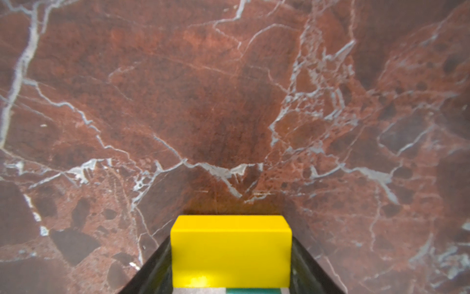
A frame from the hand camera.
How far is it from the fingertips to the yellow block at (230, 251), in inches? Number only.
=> 0.5
